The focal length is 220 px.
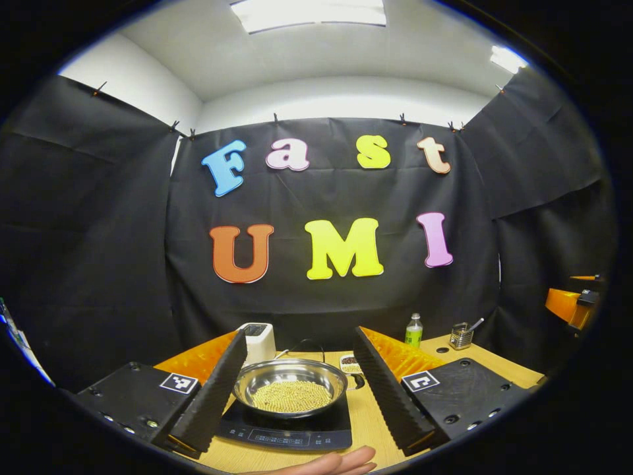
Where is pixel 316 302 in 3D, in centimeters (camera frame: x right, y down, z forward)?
(0.1, 32.1, 87.8)

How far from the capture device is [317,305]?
87.3 centimetres

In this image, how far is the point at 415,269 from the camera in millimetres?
866

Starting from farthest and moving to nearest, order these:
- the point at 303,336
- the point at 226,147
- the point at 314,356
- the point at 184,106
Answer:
the point at 184,106
the point at 226,147
the point at 303,336
the point at 314,356

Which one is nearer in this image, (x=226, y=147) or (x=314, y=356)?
(x=314, y=356)

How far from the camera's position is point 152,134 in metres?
0.792

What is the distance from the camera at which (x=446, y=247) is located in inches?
33.66

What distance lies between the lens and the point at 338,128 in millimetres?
1061

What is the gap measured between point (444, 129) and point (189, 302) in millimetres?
1825

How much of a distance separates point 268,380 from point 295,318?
1.495ft

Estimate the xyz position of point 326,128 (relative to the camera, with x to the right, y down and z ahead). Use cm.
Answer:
(6.5, -70.9, 105.8)

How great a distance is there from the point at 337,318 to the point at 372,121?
1243mm

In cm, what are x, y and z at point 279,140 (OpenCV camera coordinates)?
(-19.3, -60.5, 103.4)

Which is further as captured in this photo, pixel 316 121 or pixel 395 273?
pixel 316 121

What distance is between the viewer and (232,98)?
178.2cm

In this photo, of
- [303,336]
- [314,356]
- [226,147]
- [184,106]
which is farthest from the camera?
[184,106]

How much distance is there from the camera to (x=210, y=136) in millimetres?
1065

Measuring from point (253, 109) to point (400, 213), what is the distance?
1.820 metres

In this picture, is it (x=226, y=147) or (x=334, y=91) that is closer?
(x=226, y=147)

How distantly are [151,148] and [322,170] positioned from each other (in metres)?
0.987

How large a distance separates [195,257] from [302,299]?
0.559 m

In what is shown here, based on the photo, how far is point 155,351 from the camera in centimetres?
60.0

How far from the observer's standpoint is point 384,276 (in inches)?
34.72
